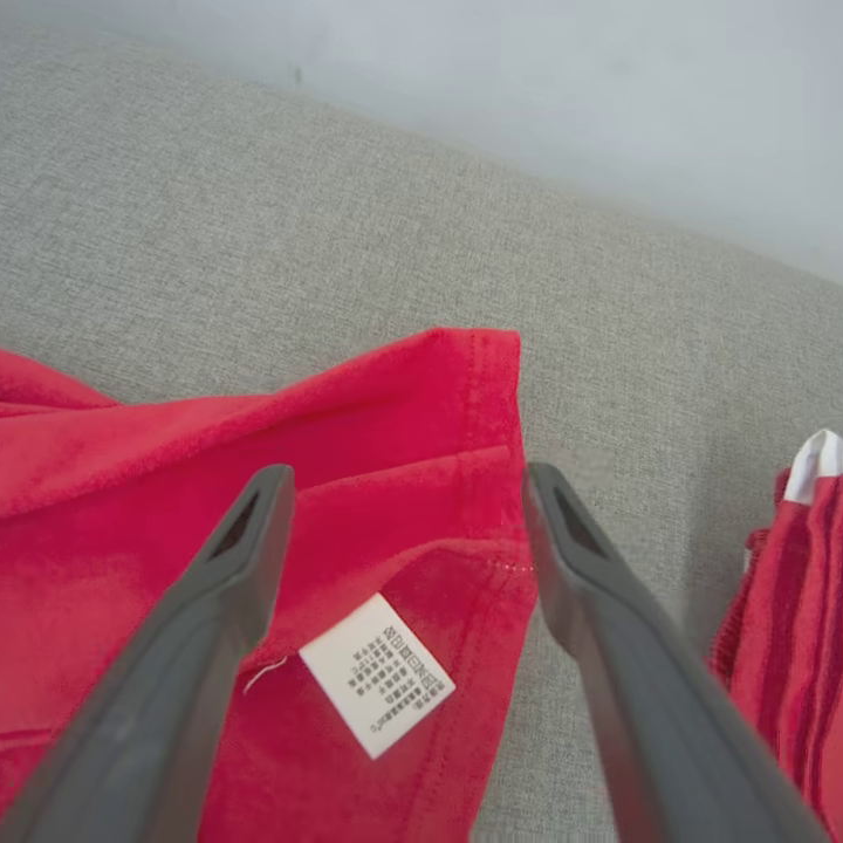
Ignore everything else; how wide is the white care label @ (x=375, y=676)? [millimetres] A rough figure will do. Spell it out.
twenty-four millimetres
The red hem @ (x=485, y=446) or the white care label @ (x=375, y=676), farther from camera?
the red hem
